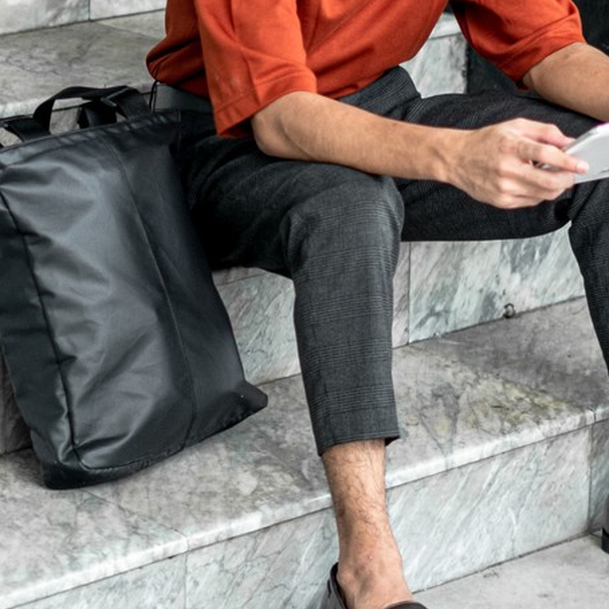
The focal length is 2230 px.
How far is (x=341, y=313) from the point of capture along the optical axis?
3054 mm

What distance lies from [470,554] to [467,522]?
0.18 feet

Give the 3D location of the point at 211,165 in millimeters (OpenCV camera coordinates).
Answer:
(-138, -205, 3287)

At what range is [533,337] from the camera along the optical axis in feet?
12.7

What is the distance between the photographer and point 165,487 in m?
3.23

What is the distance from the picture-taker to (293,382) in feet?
11.9

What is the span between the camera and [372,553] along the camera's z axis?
309 cm

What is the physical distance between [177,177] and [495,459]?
672 mm

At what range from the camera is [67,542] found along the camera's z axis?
120 inches

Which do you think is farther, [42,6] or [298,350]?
[42,6]

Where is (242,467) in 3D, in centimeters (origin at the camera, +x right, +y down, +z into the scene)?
(-9, 24, 329)

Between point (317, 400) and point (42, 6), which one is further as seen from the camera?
point (42, 6)

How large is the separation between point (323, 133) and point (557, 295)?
1.08 meters

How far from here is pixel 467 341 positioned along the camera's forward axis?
384cm

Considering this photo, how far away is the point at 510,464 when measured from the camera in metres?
3.47

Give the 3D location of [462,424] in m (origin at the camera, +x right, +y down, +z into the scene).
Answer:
(0.25, 0.19, 3.49)

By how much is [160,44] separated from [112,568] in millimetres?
867

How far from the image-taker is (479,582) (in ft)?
11.3

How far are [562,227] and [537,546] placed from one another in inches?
20.0

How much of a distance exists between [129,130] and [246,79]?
0.20 m
